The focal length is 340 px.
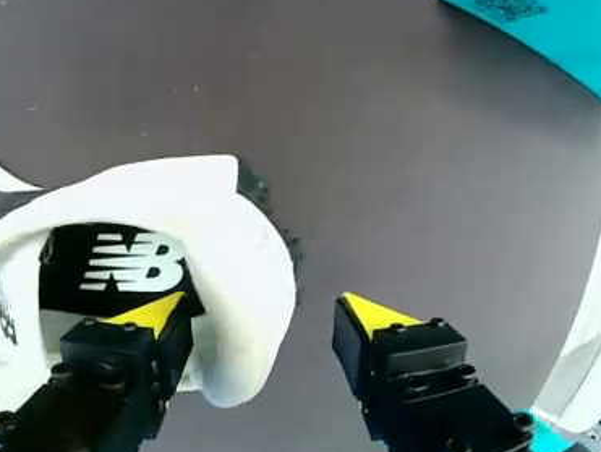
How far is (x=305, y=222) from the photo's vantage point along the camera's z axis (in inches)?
7.89

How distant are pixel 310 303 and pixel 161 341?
0.470 feet

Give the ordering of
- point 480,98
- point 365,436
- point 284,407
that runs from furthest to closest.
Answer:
1. point 365,436
2. point 284,407
3. point 480,98

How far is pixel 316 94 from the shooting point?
0.18 metres

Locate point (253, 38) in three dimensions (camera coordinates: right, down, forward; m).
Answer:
(-0.025, -0.103, 0.166)

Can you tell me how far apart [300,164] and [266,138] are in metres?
0.02

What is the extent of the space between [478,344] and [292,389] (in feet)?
0.58

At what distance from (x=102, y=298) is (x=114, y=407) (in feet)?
0.34

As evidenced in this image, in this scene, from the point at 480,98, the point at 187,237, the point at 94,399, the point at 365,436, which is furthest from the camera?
the point at 365,436

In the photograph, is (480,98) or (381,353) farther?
(480,98)

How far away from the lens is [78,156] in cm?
15.7

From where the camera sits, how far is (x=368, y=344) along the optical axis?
0.08 m

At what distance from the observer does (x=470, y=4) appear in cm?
17.7

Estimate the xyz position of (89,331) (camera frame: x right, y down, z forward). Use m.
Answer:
(-0.051, 0.028, 0.070)

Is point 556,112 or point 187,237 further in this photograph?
point 556,112

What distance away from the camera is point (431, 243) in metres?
0.23

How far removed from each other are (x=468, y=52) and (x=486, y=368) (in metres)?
0.29

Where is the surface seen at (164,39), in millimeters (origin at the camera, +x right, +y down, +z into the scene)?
(-73, -99, 154)

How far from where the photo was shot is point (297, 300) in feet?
0.70

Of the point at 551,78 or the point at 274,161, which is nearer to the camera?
the point at 274,161

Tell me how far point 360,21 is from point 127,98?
0.14m

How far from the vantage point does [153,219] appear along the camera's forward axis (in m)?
0.10

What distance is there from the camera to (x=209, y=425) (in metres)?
0.23
